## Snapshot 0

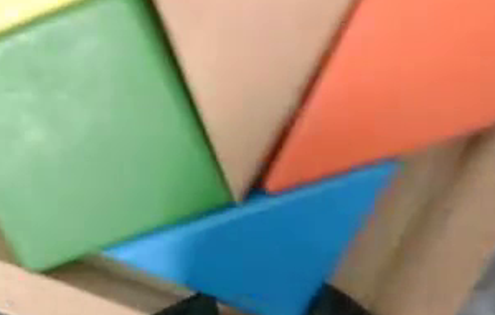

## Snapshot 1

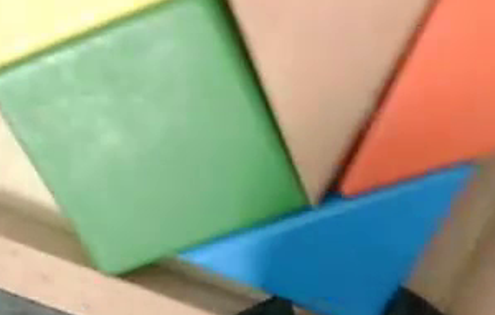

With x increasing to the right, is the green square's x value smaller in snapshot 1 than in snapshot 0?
No
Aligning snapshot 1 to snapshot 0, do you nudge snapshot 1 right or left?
Left
